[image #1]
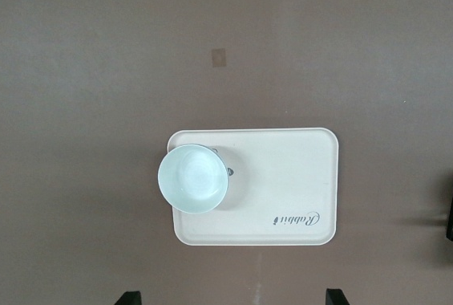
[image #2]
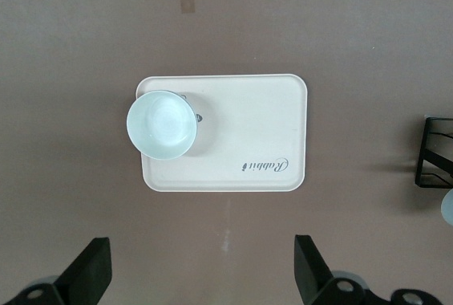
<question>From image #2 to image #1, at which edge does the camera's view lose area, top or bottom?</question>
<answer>Bottom.</answer>
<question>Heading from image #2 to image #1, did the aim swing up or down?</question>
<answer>Up.</answer>
